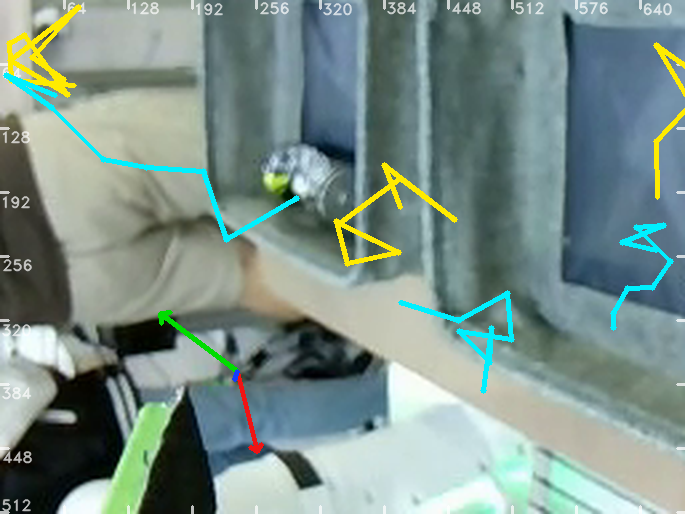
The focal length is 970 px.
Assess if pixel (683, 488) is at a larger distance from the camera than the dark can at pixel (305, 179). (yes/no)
No.
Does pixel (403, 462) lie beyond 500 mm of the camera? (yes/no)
Yes.
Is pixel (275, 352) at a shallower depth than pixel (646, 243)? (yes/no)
No.
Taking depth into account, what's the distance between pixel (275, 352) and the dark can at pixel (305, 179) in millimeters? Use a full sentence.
The distance from pixel (275, 352) to the dark can at pixel (305, 179) is 1952 mm.
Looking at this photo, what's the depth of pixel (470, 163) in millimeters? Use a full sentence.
Along the camera's viewing axis, pixel (470, 163) is 571 mm out.
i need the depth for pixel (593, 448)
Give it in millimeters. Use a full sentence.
Relative to the camera, pixel (593, 448) sits at a depth of 588 mm.
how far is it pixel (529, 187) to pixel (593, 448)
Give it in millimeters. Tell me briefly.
Straight-line distance, pixel (529, 187) to pixel (593, 448): 168 mm.
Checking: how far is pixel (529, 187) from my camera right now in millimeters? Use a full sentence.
Pixel (529, 187) is at a depth of 585 mm.
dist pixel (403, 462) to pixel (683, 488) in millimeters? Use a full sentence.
Pixel (403, 462) and pixel (683, 488) sit about 409 mm from each other.
